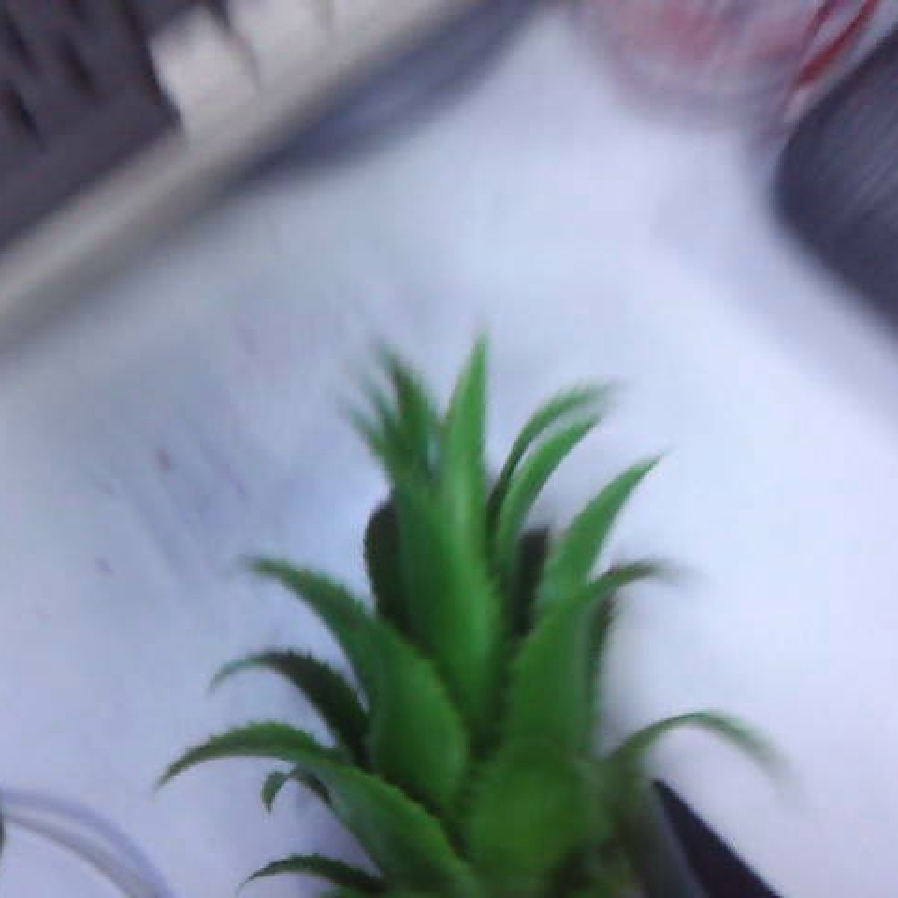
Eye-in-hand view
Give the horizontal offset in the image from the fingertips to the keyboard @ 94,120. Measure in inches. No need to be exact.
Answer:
Left: 3 inches
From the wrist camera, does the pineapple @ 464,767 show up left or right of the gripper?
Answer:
Right
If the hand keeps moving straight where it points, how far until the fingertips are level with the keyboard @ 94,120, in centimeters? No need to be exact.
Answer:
~18 centimeters
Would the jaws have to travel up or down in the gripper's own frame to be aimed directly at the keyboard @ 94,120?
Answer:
Up
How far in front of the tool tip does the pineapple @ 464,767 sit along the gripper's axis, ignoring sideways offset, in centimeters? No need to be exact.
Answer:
~3 centimeters
